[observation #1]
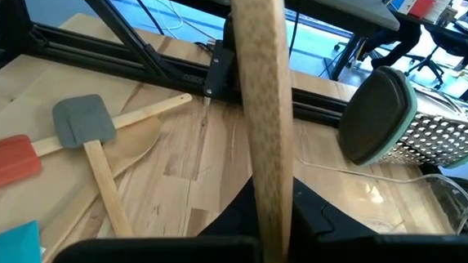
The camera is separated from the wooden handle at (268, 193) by seven centimetres.
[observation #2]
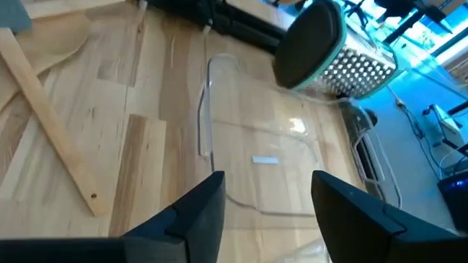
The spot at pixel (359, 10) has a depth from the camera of three hundred twenty-eight centimetres.
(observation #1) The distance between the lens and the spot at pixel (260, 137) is seven centimetres.
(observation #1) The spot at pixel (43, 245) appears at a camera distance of twenty-six centimetres.
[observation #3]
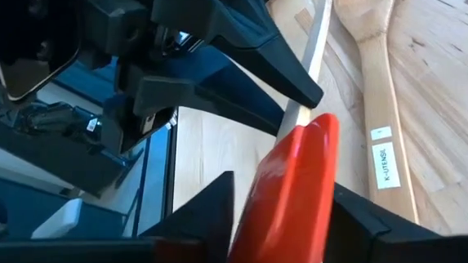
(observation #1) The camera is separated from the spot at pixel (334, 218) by six centimetres.
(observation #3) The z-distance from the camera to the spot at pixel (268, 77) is eleven centimetres.
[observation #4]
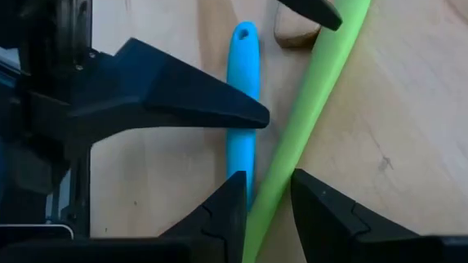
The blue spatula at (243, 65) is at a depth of twelve centimetres.
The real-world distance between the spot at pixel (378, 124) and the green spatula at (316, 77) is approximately three centimetres.
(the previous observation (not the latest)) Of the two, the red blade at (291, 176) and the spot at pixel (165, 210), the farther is the spot at pixel (165, 210).
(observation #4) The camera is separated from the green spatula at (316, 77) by ten centimetres.
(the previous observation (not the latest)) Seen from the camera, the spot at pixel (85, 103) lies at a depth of two hundred forty-seven centimetres.
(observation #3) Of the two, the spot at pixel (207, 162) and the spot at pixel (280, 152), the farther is the spot at pixel (207, 162).
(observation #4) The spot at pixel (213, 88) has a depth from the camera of eleven centimetres.
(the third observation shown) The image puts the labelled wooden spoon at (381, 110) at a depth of eighteen centimetres.
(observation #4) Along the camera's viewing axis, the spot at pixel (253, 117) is ten centimetres out.
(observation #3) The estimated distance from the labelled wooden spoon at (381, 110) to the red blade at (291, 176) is thirteen centimetres.
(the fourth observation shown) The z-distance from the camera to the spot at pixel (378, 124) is ten centimetres.
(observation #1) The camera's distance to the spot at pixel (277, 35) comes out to six centimetres.
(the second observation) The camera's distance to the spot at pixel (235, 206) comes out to thirty-two centimetres.
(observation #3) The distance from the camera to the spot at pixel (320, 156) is eight centimetres.
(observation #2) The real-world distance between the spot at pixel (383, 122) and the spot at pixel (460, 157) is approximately one hundred nine centimetres.
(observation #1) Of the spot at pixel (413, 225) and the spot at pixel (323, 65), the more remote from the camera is the spot at pixel (323, 65).
